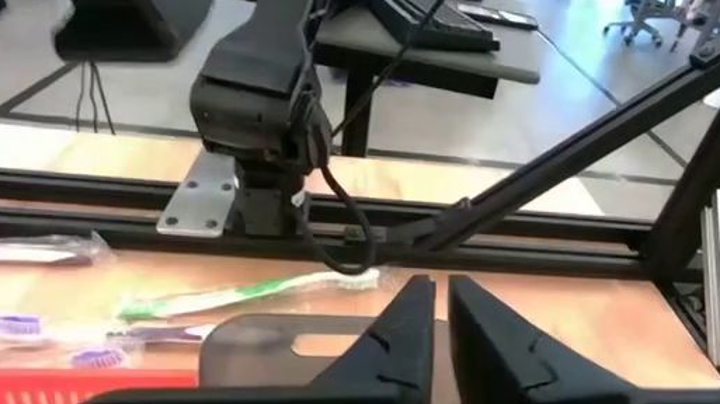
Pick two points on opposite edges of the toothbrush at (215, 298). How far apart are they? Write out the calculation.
True span ≈ 19.0 cm
Edges: (118, 312), (379, 275)
Span in the image = sqrt((379 - 118)^2 + (312 - 275)^2) = 264 px
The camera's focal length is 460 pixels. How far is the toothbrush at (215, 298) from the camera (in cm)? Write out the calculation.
Distance = focal length * true span / span in the image = 460 * 19.0 / 264 = 33.1 cm
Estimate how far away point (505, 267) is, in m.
0.40
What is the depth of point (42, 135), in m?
0.47
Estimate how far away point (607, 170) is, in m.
2.41
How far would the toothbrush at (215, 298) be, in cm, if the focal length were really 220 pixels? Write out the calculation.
Distance = focal length * true span / span in the image = 220 * 19.0 / 264 = 15.8 cm
